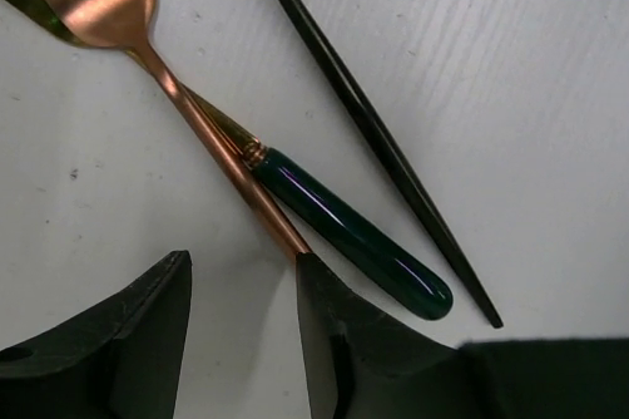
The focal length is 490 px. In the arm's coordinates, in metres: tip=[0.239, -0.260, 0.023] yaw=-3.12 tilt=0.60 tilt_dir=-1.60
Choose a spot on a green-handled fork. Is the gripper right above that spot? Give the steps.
Green-handled fork: at (404, 277)
Spot straight below the gripper: (240, 248)
Offset right in the image ≈ 0.053 m
Offset up in the image ≈ -0.008 m
Image right, in the arm's axes = (cos(yaw), sin(yaw)) = (cos(-3.12), sin(-3.12)) = (-1.000, -0.022)
Image up, in the arm's axes = (-sin(yaw), cos(yaw)) = (0.022, -1.000)
Move = offset right × image right + offset up × image up = 0.053 × (-1.000, -0.022) + (-0.008) × (0.022, -1.000) = (-0.053, 0.007) m
Goal = tip + move = (0.239, -0.260) + (-0.053, 0.007) = (0.186, -0.253) m
Length of the move = √((-0.053)² + 0.007²) = 0.053 m
Lined up (within 0.02 m)? 0.053 ≥ 0.02, so no
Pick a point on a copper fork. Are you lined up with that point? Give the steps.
Copper fork: at (103, 1)
Spot straight below the gripper: (240, 248)
Offset right in the image ≈ -0.036 m
Offset up in the image ≈ 0.075 m
Image right, in the arm's axes = (cos(yaw), sin(yaw)) = (cos(-3.12), sin(-3.12)) = (-1.000, -0.022)
Image up, in the arm's axes = (-sin(yaw), cos(yaw)) = (0.022, -1.000)
Move = offset right × image right + offset up × image up = -0.036 × (-1.000, -0.022) + 0.075 × (0.022, -1.000) = (0.038, -0.074) m
Goal = tip + move = (0.239, -0.260) + (0.038, -0.074) = (0.277, -0.334) m
Length of the move = √(0.038² + (-0.074)²) = 0.083 m
Lined up (within 0.02 m)? 0.083 ≥ 0.02, so no
